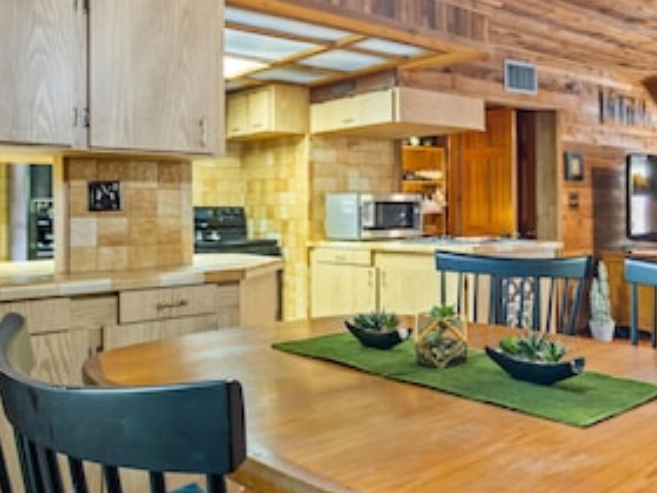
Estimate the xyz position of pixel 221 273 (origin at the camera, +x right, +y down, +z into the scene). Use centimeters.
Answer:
(-38, 10, 281)

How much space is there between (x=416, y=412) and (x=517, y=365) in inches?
10.1

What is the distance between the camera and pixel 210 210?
18.0ft

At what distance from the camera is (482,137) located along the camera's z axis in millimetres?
6221

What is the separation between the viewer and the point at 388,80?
4.76m

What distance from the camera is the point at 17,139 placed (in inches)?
101

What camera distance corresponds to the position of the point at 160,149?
2858 mm

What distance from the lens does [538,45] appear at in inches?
203

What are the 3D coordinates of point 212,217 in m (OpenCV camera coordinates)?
(-0.81, -0.23, 5.47)

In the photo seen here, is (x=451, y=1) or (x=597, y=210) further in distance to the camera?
(x=597, y=210)

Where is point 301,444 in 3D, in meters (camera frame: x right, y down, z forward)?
(-0.03, 0.28, 1.06)

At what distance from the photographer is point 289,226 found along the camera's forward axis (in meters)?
5.36

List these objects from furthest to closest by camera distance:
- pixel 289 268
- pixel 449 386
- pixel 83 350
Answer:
pixel 289 268, pixel 83 350, pixel 449 386

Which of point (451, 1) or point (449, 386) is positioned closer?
point (449, 386)

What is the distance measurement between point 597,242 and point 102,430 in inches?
240

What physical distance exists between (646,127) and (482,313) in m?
3.46

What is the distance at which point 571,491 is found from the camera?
0.82m

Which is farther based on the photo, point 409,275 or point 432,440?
point 409,275

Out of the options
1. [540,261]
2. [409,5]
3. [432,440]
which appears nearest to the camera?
[432,440]

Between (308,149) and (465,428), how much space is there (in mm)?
4247

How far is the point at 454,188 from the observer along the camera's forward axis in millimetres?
6510

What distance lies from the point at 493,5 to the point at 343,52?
0.96m

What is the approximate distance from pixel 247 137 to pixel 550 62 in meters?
2.53
